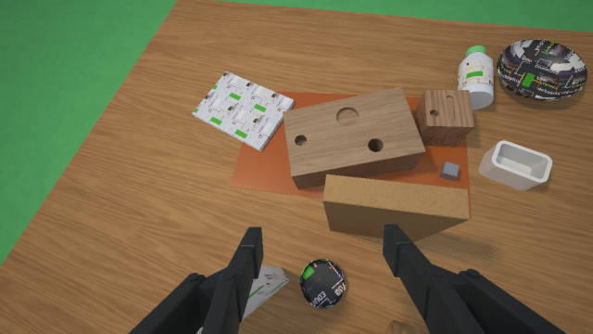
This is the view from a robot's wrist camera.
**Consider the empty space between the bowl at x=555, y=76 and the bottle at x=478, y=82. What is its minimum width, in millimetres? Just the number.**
7

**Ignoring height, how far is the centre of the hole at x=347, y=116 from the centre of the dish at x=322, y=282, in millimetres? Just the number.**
249

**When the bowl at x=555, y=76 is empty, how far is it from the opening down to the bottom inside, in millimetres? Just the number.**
25

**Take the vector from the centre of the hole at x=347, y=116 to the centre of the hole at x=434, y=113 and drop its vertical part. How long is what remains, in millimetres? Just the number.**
129

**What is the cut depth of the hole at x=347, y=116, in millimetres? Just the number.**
7

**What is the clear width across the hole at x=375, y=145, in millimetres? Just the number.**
23

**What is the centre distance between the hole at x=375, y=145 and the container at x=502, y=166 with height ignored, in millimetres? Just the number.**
206

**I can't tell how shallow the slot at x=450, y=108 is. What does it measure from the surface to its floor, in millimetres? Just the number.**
3

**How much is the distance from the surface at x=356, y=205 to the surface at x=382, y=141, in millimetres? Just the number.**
181

